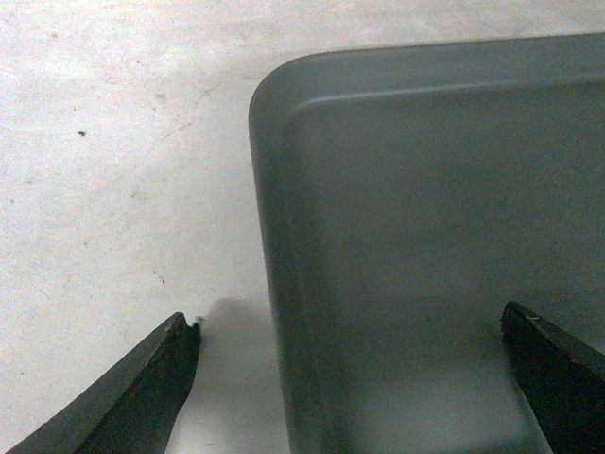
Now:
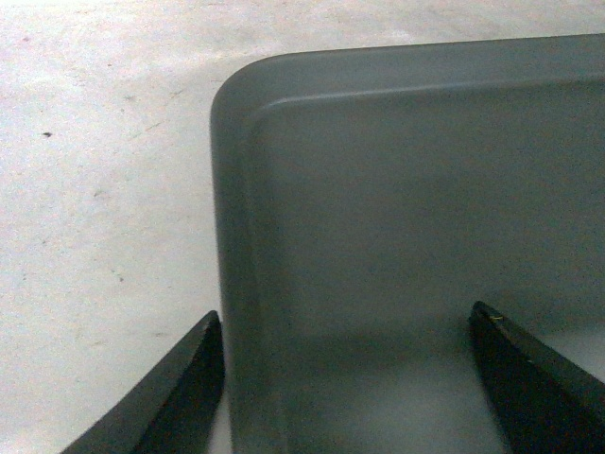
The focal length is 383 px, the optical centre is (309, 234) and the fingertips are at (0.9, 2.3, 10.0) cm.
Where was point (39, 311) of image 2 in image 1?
[85, 313]
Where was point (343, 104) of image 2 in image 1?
[377, 104]
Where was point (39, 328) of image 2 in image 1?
[87, 330]
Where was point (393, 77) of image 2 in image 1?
[421, 76]
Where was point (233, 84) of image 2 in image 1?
[269, 84]
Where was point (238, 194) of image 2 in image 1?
[275, 197]
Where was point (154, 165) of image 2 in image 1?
[189, 166]
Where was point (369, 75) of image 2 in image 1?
[399, 74]
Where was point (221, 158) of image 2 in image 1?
[260, 158]
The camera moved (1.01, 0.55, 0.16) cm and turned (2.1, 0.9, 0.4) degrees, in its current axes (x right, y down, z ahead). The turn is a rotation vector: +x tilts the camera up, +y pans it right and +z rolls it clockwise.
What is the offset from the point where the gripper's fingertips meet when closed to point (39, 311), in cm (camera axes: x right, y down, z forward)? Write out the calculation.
Match in image 1: (85, 313)
Lens distortion: small
Corrected for the turn = (85, 313) rotated by (-2.1, -0.9, -0.4) degrees = (76, 330)
Disparity in x = 76 − 39 = 37 px
Pixels from centre = 76 − 309 = -233 px
Depth = (focal length × move right − pixels from centre × move ahead) ÷ disparity = (383 × 1.01 − (-233) × 0.16) ÷ 37 = (386.83 − (-37.28)) ÷ 37 = 424.11 ÷ 37 = 11.5 cm
Right of the camera = (x − centre x) × depth ÷ focal length = (39 − 309) × 11.5 ÷ 383 = -8.1 cm
Down from the camera = (y − centre y) × depth ÷ focal length = (311 − 234) × 11.5 ÷ 383 = 2.3 cm
Offset = (right, down, depth) − fingertips = (-8.1, 2.3, 11.5) − (0.9, 2.3, 10.0) = (-9.0, 0.0, 1.5) cm
Between the fingers? no
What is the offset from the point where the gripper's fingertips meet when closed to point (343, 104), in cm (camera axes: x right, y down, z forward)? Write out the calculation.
Match in image 1: (377, 104)
Lens distortion: small
Corrected for the turn = (377, 104) rotated by (-2.1, -0.9, -0.4) degrees = (369, 119)
Disparity in x = 369 − 343 = 26 px
Pixels from centre = 369 − 309 = 60 px
Depth = (focal length × move right − pixels from centre × move ahead) ÷ disparity = (383 × 1.01 − 60 × 0.16) ÷ 26 = (386.83 − 9.6) ÷ 26 = 377.23 ÷ 26 = 14.5 cm
Right of the camera = (x − centre x) × depth ÷ focal length = (343 − 309) × 14.5 ÷ 383 = 1.3 cm
Down from the camera = (y − centre y) × depth ÷ focal length = (104 − 234) × 14.5 ÷ 383 = -4.9 cm
Offset = (right, down, depth) − fingertips = (1.3, -4.9, 14.5) − (0.9, 2.3, 10.0) = (0.4, -7.2, 4.5) cm
Between the fingers? no
